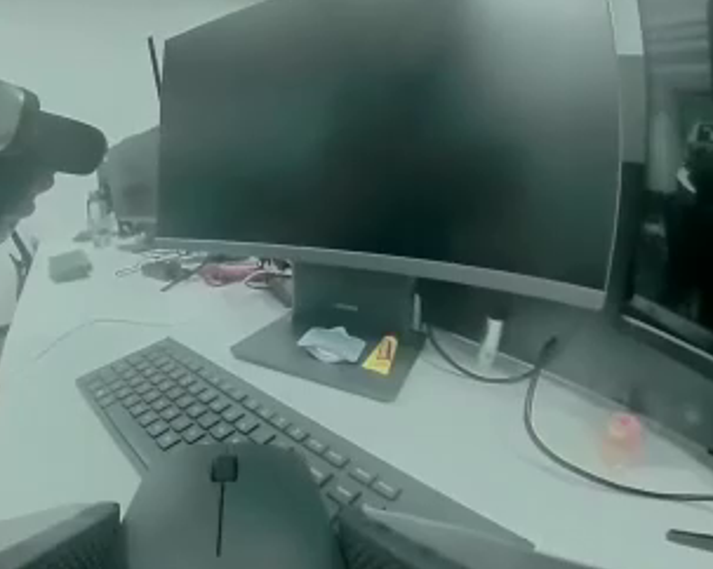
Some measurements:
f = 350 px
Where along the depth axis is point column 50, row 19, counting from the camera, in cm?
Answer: About 172.5 cm
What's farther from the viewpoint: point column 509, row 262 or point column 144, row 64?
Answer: Point column 144, row 64
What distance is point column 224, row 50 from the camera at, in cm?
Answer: About 40.7 cm
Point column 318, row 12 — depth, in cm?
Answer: About 36.5 cm
